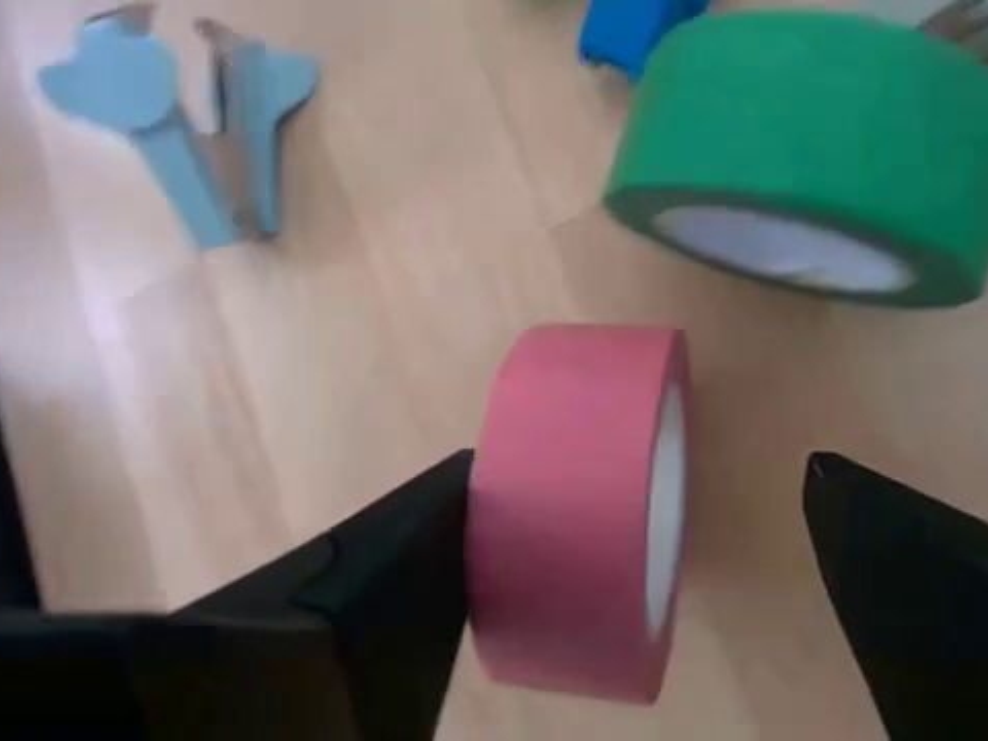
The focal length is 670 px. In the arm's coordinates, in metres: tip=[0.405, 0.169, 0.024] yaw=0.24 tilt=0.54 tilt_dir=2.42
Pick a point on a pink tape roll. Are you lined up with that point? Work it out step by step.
Pink tape roll: at (577, 505)
Where the gripper would land: (656, 484)
Error right in the image ≈ -0.005 m
Error up in the image ≈ -0.001 m
Image right, in the arm's axes = (cos(yaw), sin(yaw)) = (cos(0.24), sin(0.24)) = (0.971, 0.238)
Image up, in the arm's axes = (-sin(yaw), cos(yaw)) = (-0.238, 0.971)
Move = error right × image right + error up × image up = -0.005 × (0.971, 0.238) + (-0.001) × (-0.238, 0.971) = (-0.005, -0.002) m
New position = tip + move = (0.405, 0.169) + (-0.005, -0.002) = (0.400, 0.167) m
Distance to move = √((-0.005)² + (-0.002)²) = 0.005 m
Lined up (within 0.02 m)? 0.005 < 0.02, so yes
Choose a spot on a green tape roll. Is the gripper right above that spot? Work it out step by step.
Green tape roll: at (822, 153)
Where the gripper would land: (656, 484)
Error right in the image ≈ 0.026 m
Error up in the image ≈ 0.044 m
Image right, in the arm's axes = (cos(yaw), sin(yaw)) = (cos(0.24), sin(0.24)) = (0.971, 0.238)
Image up, in the arm's axes = (-sin(yaw), cos(yaw)) = (-0.238, 0.971)
Move = error right × image right + error up × image up = 0.026 × (0.971, 0.238) + 0.044 × (-0.238, 0.971) = (0.015, 0.049) m
New position = tip + move = (0.405, 0.169) + (0.015, 0.049) = (0.420, 0.218) m
Distance to move = √(0.015² + 0.049²) = 0.051 m
Lined up (within 0.02 m)? 0.051 ≥ 0.02, so no
